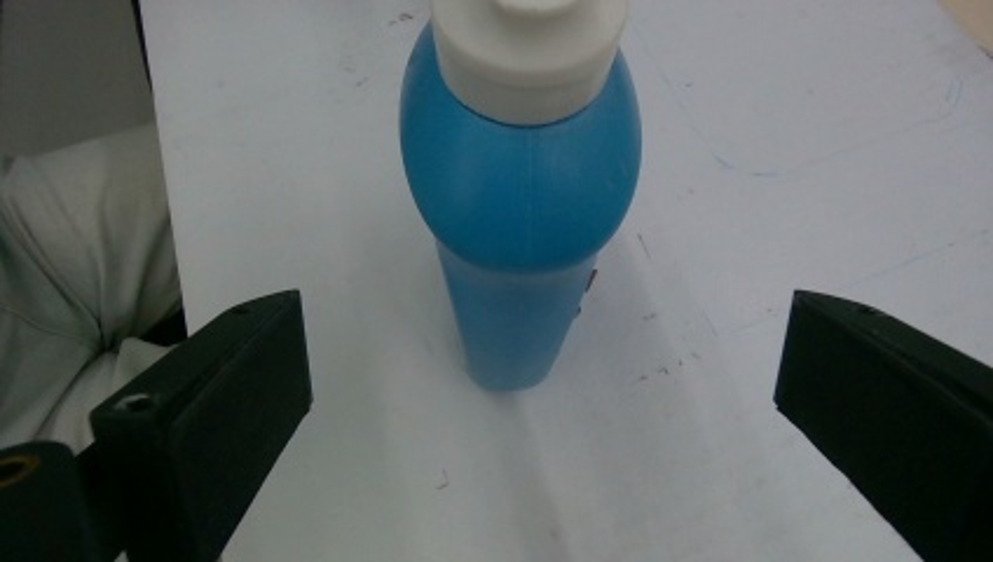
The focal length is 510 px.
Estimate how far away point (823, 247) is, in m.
0.27
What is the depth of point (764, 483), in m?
0.23
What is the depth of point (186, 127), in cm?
30.0
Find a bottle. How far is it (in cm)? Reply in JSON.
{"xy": [523, 127], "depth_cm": 9.0}
